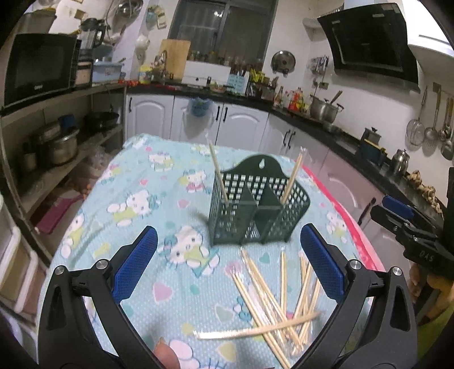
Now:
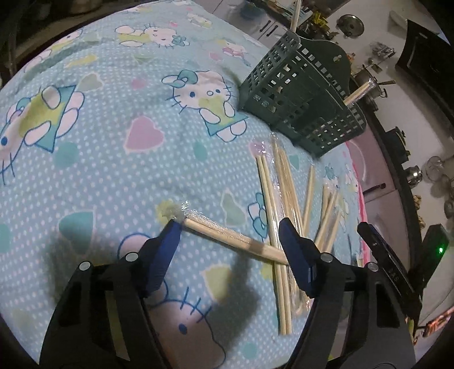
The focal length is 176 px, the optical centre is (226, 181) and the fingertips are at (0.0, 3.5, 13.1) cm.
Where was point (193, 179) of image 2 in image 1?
[196, 306]
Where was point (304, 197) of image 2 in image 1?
[278, 281]
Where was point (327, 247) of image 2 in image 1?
[310, 307]
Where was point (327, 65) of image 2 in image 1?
[258, 173]
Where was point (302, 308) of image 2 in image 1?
[297, 350]
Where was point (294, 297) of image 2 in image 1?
[288, 345]
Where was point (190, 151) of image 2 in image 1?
[189, 292]
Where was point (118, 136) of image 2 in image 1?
[149, 296]
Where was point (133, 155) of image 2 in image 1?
[161, 304]
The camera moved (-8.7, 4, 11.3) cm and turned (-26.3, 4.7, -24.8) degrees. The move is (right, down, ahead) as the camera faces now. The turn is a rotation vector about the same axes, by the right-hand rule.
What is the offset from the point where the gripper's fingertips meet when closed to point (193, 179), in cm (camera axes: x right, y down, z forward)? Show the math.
Same point in image 1: (196, 306)
Lens distortion: too large to triangulate
Estimated depth ≈ 13.5 cm
Right of the camera = (x - centre x) · depth / focal length = (193 - 226) · 13.5 / 176 = -2.5 cm
Down from the camera = (y - centre y) · depth / focal length = (179 - 181) · 13.5 / 176 = -0.2 cm
From the fingertips = (right, down, depth) - fingertips = (-2.5, -0.2, 13.5) - (0.0, 3.5, 13.1) = (-2.5, -3.7, 0.4) cm
Would the fingertips close on that exact spot? no
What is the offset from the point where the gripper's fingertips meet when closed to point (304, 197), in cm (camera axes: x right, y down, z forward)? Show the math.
Same point in image 1: (278, 281)
Lens distortion: too large to triangulate
Estimated depth ≈ 21.3 cm
Right of the camera ≈ 10.1 cm
Down from the camera ≈ 2.1 cm
From the fingertips = (right, down, depth) - fingertips = (10.1, 2.1, 21.3) - (0.0, 3.5, 13.1) = (10.1, -1.4, 8.2) cm
Would the fingertips close on that exact spot? no
